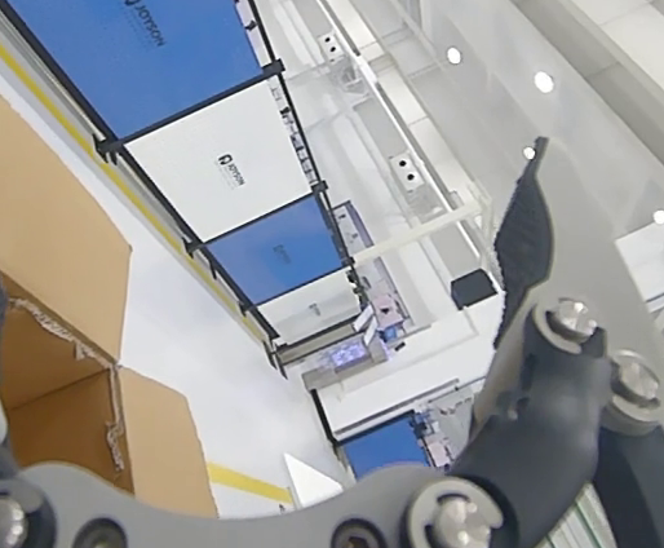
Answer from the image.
1. the depth at the spot at (76, 197)?
1.7 feet
2. please estimate depth for the spot at (70, 153)
9.4 feet
3. I need the actual distance from the spot at (70, 153) to the spot at (168, 476), not the on-screen one.
8.7 feet
4. Of the spot at (39, 45) and the spot at (363, 179), which one is farther from the camera?
The spot at (363, 179)
5. For the spot at (168, 476) and the spot at (656, 49), whose distance to the camera is larger?
The spot at (656, 49)
6. Report the point-to-point distance between the spot at (74, 199) and the spot at (363, 179).
30.5 feet
